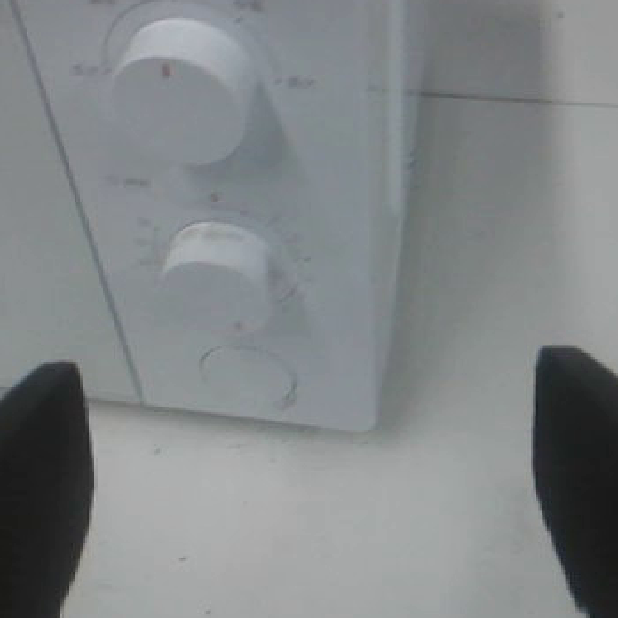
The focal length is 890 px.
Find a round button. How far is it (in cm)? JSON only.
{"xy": [183, 84], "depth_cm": 22.0}
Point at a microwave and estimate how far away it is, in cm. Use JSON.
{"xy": [77, 48], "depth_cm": 23.5}
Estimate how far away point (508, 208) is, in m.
0.449
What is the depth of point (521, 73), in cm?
53.9
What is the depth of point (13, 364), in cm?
34.3
